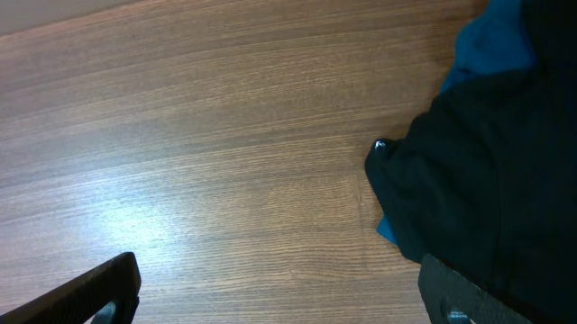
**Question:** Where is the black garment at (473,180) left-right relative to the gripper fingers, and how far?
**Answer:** right: 17.0 cm

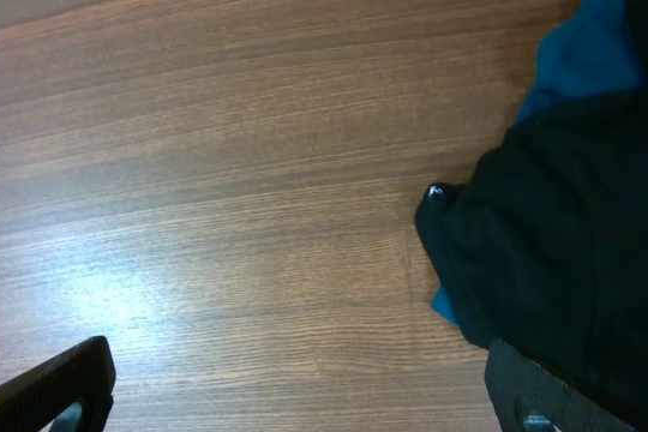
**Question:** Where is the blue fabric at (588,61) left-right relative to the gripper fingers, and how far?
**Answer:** right: 20.3 cm

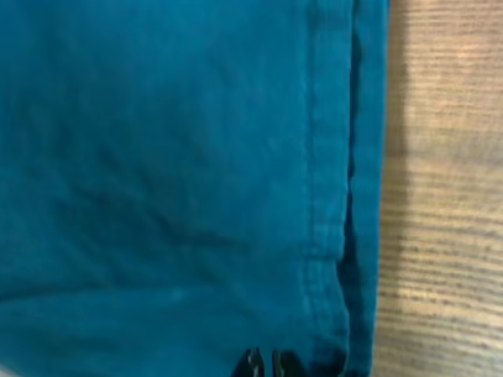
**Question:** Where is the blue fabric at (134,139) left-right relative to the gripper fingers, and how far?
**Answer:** left: 4.8 cm

